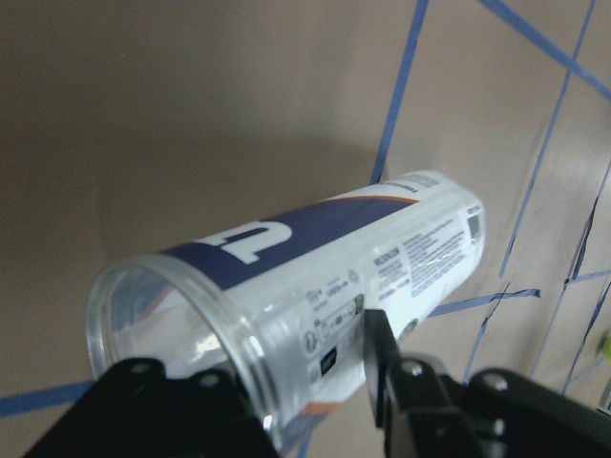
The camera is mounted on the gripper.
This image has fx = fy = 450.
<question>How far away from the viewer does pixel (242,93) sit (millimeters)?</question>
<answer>I'd say 202 millimeters.</answer>
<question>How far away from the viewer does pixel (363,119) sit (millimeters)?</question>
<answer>I'd say 258 millimeters.</answer>
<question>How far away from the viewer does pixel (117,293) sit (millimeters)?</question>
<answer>I'd say 169 millimeters.</answer>
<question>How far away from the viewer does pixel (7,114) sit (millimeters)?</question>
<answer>I'd say 147 millimeters.</answer>
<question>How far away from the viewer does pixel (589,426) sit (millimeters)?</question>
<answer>I'd say 89 millimeters.</answer>
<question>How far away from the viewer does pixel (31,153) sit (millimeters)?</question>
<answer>I'd say 155 millimeters.</answer>
